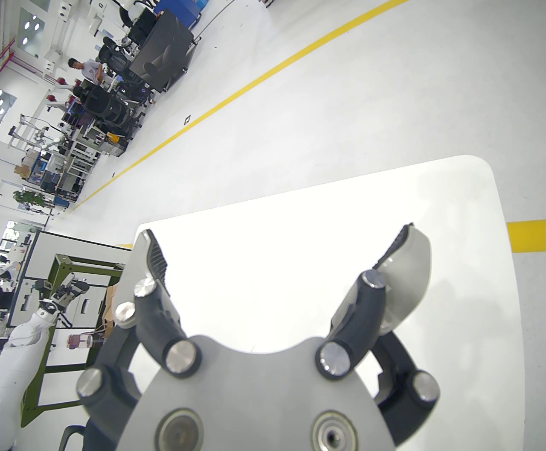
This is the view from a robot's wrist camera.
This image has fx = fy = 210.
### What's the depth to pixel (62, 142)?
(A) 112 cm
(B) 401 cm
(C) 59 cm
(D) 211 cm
(B) 401 cm

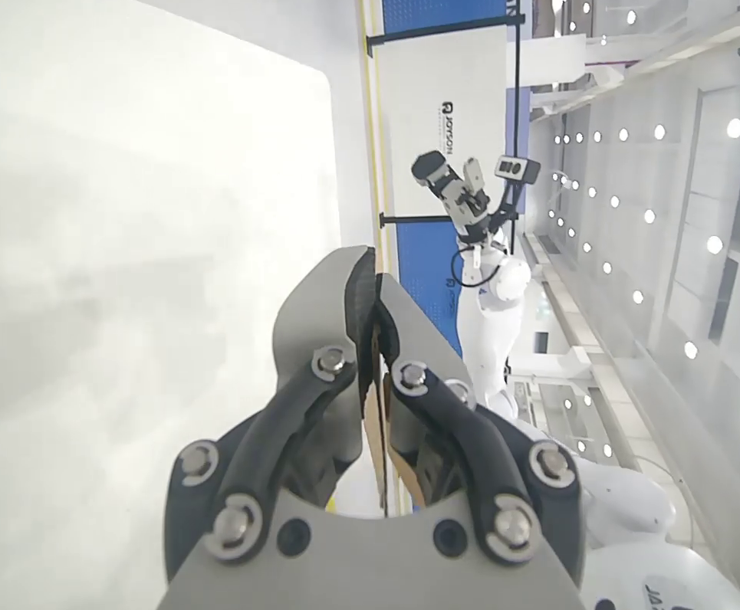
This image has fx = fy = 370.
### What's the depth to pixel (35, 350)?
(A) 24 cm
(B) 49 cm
(A) 24 cm

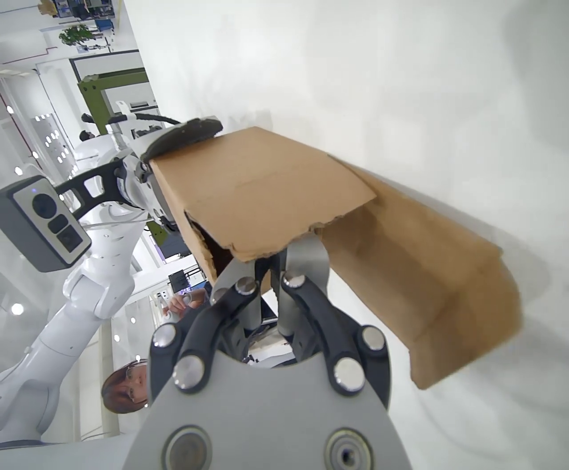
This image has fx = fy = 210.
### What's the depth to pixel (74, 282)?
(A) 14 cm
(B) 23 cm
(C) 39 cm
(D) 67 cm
(C) 39 cm

